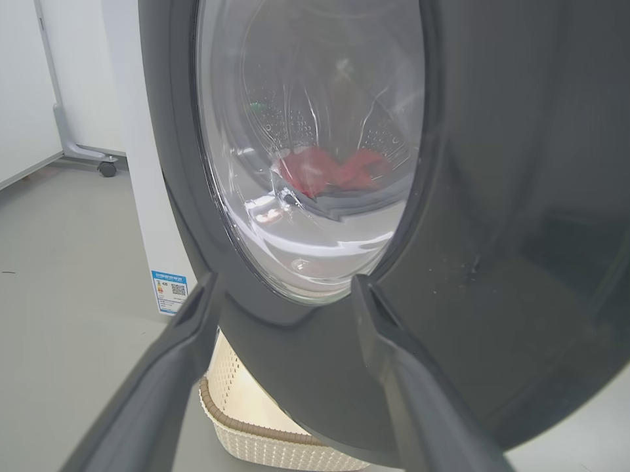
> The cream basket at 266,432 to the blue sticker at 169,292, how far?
34.3cm
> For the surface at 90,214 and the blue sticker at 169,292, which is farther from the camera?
the surface at 90,214
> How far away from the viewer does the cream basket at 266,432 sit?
34.5cm
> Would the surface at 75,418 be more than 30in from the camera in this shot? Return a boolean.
false
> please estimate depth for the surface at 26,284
65.3cm
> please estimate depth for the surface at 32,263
70.7cm
